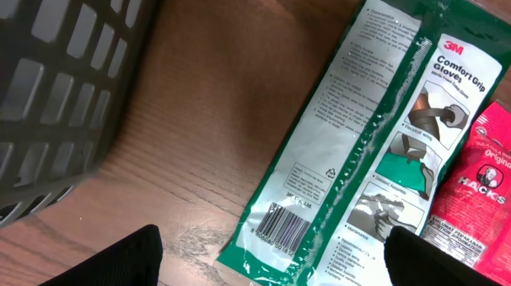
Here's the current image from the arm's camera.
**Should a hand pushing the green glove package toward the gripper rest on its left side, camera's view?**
No

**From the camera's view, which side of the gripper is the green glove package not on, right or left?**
Left

